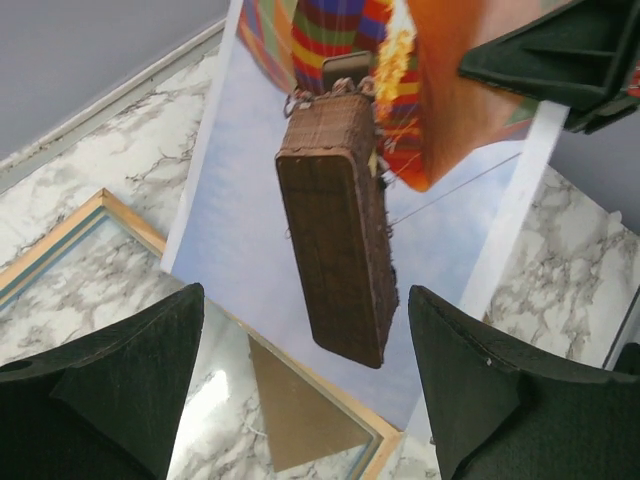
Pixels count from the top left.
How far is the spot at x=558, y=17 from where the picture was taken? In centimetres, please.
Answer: It's 22.6 centimetres away.
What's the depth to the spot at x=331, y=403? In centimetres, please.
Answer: I'd estimate 44.1 centimetres.
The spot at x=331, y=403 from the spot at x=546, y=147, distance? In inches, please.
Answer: 13.4 inches
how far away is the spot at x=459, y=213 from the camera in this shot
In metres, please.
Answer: 0.250 metres from the camera.
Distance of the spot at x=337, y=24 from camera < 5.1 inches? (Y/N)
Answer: N
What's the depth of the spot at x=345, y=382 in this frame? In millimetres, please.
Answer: About 263 millimetres from the camera.
